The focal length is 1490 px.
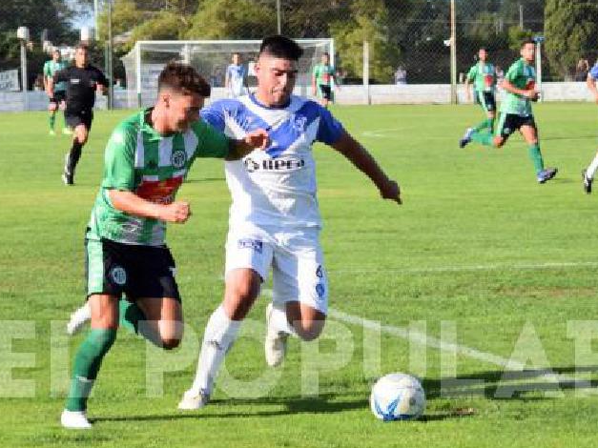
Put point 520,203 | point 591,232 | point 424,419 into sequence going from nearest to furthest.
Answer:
point 424,419 < point 591,232 < point 520,203

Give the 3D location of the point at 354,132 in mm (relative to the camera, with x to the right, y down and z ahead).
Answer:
(1447, -2382, 39073)

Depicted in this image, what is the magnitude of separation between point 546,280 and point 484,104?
21896 mm

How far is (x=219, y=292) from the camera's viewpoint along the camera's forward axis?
12080 mm

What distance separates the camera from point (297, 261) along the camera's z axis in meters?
8.73

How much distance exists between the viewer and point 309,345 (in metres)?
9.71

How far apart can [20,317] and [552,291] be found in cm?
417

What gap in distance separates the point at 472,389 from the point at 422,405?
0.76 metres

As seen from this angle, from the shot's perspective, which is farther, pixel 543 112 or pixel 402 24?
pixel 402 24

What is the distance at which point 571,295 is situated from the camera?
1168 cm

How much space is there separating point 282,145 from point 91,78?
1596cm

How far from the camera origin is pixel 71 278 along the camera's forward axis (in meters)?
12.9

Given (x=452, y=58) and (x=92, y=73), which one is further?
(x=452, y=58)

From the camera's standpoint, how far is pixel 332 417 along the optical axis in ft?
25.4

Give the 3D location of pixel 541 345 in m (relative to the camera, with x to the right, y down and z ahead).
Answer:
(1.56, 0.78, 9.62)

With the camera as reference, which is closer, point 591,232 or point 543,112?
point 591,232

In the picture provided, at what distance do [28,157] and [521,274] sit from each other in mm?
18581

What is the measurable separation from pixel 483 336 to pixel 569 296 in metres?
1.91

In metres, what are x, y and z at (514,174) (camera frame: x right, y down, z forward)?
(3.50, -0.80, 24.24)

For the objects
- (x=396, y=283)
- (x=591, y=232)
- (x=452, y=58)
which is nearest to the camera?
(x=396, y=283)

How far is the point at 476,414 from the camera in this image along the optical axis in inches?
305

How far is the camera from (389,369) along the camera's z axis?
8873mm

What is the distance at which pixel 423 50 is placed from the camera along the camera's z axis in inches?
2654
